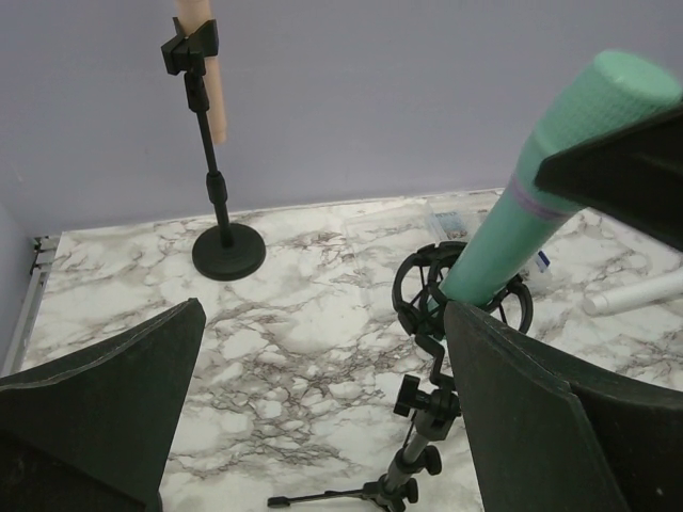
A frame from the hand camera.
- If the aim is to nudge the marble at pixel <306, 354> so it ends up further from the green microphone at pixel <622, 90>, should the gripper contact the marble at pixel <306, 354> on its right or left side from the camera's perspective?
= right
- Turn the image a quarter turn anticlockwise: which of the marble at pixel <306, 354> or the green microphone at pixel <622, 90> is then nearer the left-hand edge?
= the green microphone
- With y measured downward from the top of the image, whose center has the lower y number, the green microphone at pixel <622, 90> or the marble at pixel <306, 354>?
= the green microphone
- If depth keying removed only the more distant of the marble at pixel <306, 354> and the green microphone at pixel <622, 90>, would the green microphone at pixel <622, 90> stay in the picture?
= yes
- From the camera's view, which side of the green microphone at pixel <622, 90> should you push, right or left, to slide it away from the marble at pixel <306, 354>?
= left
